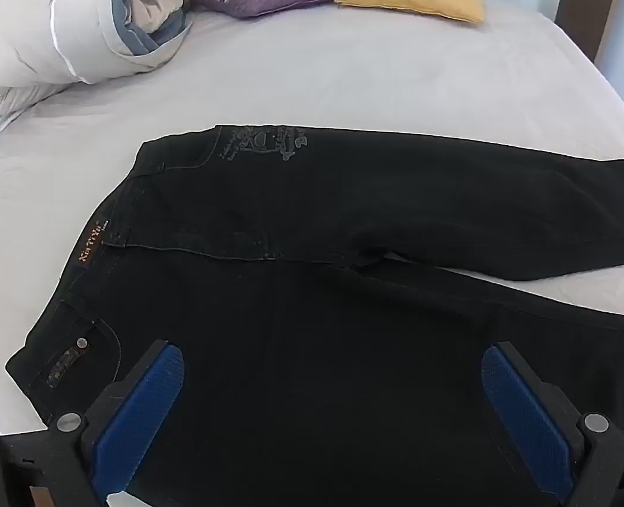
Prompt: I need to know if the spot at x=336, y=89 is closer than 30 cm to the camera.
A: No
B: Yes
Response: A

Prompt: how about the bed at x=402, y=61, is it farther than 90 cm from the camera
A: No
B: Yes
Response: A

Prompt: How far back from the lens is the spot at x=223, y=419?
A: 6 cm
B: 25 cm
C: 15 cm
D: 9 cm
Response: B

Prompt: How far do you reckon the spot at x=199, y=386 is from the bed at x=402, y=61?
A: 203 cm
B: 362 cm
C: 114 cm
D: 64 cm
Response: D

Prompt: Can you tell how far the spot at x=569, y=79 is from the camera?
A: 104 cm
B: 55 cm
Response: B

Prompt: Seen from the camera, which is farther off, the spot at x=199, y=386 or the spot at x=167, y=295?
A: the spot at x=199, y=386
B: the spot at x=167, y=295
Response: B

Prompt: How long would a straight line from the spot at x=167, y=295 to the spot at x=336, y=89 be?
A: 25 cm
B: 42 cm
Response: B

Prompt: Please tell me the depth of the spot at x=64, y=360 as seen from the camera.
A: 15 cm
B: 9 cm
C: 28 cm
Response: C

